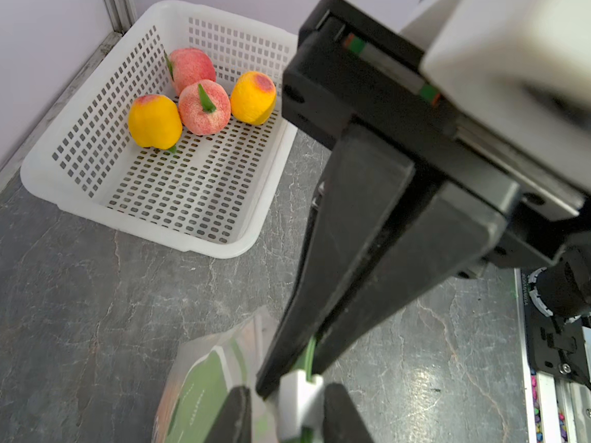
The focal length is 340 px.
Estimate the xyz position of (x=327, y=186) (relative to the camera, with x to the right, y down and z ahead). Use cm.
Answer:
(0.8, -0.9, 9.0)

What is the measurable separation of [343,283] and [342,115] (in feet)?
0.135

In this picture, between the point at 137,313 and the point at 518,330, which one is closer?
the point at 137,313

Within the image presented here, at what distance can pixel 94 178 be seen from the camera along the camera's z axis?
43.9cm

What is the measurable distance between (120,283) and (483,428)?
452 millimetres

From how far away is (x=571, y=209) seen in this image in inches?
3.48

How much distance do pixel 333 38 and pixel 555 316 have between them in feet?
1.718

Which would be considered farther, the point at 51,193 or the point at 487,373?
the point at 487,373

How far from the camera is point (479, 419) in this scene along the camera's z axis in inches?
16.29

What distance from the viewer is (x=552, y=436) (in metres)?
0.419

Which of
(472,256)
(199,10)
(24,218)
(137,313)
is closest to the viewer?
(472,256)

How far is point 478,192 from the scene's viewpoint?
8.4cm

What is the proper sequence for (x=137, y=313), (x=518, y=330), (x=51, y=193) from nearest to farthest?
(x=51, y=193)
(x=137, y=313)
(x=518, y=330)

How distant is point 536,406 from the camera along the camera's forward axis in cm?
43.1

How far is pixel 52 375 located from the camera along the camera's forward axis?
1.203 feet

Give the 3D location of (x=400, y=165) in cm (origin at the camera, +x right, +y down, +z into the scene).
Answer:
(2.5, -1.3, 8.5)

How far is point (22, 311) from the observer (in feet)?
1.277

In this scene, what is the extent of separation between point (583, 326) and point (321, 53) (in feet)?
1.887

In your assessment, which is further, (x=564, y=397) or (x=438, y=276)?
(x=564, y=397)

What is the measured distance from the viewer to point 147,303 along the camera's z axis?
0.413 meters

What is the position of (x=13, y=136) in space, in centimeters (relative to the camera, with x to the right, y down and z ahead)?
(-41.6, -11.7, 48.5)

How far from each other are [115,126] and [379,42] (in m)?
0.467

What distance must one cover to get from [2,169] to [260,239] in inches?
14.94
